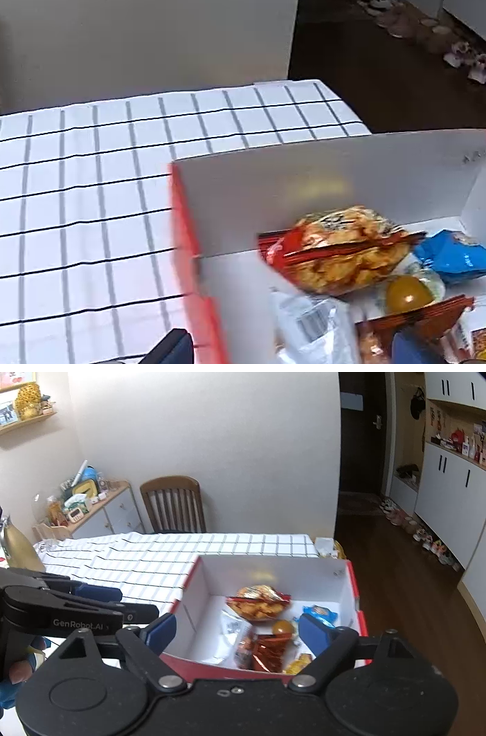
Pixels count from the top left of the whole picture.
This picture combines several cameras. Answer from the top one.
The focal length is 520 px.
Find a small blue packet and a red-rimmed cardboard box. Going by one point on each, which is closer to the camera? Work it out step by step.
Small blue packet: at (466, 254), depth ≈ 39.8 cm
Red-rimmed cardboard box: at (211, 309), depth ≈ 26.9 cm
Compare the depths: 26.9 < 39.8
Answer: red-rimmed cardboard box
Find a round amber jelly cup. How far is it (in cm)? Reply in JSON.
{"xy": [407, 295], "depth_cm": 38.5}
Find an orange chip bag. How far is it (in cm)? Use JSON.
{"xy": [341, 250], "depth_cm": 35.7}
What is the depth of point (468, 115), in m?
2.06
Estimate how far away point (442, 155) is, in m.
0.43
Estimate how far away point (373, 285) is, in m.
0.42
